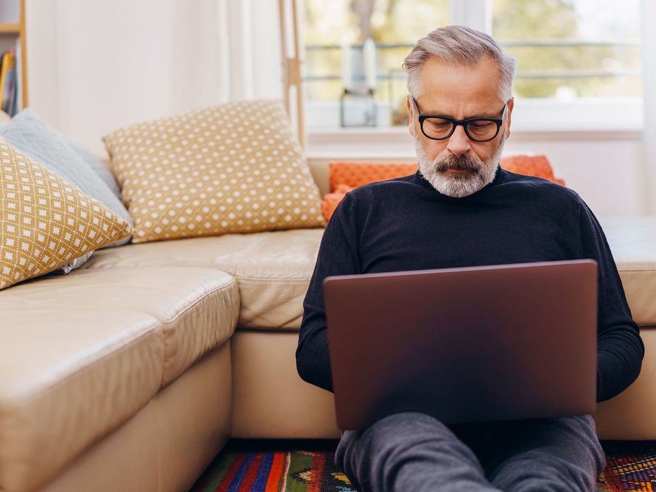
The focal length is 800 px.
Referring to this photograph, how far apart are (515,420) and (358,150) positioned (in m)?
2.51

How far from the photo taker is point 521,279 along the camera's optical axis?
909mm

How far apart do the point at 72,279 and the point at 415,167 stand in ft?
3.74

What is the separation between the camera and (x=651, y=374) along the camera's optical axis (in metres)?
1.61

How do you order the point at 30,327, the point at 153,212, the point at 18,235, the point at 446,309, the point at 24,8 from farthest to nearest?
the point at 24,8 → the point at 153,212 → the point at 18,235 → the point at 30,327 → the point at 446,309

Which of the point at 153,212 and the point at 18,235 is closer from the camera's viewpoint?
the point at 18,235

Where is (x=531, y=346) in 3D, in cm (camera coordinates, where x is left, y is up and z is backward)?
(-24, -12, -94)

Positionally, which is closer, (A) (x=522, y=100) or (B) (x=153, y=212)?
(B) (x=153, y=212)

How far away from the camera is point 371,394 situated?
3.17 feet

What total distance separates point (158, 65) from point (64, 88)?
43cm

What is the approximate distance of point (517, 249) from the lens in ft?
4.11

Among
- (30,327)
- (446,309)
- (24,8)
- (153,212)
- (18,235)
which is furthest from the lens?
(24,8)

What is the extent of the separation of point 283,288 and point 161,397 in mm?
435

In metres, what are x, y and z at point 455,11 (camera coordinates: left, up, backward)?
(-0.56, 1.03, -3.46)

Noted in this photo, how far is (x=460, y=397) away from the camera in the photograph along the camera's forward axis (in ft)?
3.17

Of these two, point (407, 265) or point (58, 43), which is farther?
point (58, 43)

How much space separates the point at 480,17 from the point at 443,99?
2.34 metres

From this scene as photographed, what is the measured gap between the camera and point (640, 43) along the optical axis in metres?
3.24

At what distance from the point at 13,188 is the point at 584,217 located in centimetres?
105

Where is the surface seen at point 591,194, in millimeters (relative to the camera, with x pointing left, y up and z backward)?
(-1148, 225, -3416)

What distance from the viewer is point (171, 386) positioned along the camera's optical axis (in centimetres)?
138

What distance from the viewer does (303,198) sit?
2285 mm

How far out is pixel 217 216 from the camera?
2.20m
